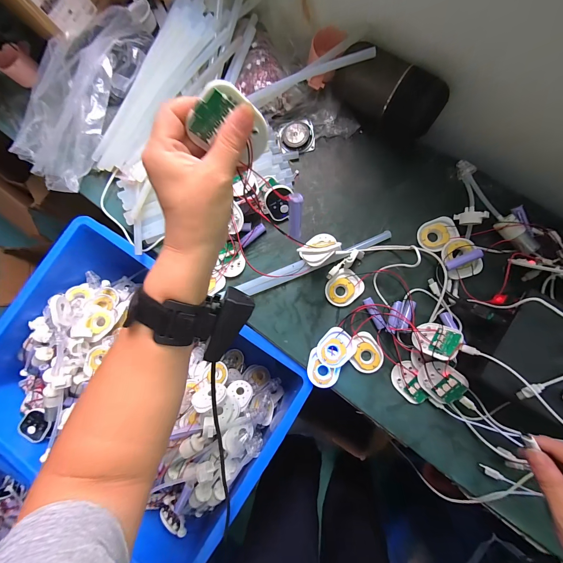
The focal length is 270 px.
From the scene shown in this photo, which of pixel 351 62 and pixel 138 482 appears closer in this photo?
pixel 138 482

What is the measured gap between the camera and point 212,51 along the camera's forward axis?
43.5 centimetres

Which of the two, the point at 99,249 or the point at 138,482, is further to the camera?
the point at 99,249

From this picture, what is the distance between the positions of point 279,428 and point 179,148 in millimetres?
418

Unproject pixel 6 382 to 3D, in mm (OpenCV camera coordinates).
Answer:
(-566, 209, 554)

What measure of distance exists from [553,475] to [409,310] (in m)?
0.21

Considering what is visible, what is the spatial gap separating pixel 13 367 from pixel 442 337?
798 mm

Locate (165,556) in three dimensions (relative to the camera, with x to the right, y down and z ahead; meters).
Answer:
(-0.192, 0.455, 0.445)

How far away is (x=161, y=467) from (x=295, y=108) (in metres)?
0.65

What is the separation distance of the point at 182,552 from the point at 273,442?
10.00 inches

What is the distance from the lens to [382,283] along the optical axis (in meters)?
0.43

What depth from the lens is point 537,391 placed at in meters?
0.29

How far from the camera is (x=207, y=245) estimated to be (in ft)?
0.67

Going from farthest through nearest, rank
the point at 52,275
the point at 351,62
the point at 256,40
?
the point at 52,275
the point at 256,40
the point at 351,62

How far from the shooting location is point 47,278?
52.4cm

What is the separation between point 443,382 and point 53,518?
410 mm

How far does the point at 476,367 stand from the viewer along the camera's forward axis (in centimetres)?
34.2

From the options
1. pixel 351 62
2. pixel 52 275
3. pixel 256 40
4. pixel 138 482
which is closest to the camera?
pixel 138 482

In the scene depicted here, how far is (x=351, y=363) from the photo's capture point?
41.3cm

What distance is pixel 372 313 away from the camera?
406mm

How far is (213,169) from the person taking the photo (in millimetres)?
183

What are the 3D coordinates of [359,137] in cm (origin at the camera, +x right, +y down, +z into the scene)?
(13.1, -24.2, 45.1)

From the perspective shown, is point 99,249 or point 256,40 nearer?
point 256,40
